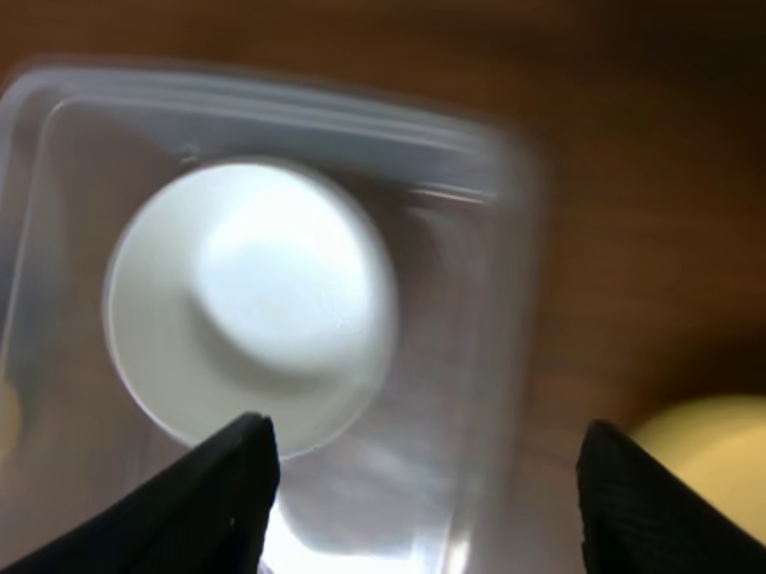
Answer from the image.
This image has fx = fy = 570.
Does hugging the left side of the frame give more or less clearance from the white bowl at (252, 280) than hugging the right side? Less
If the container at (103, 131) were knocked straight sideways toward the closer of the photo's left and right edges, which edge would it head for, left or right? Left
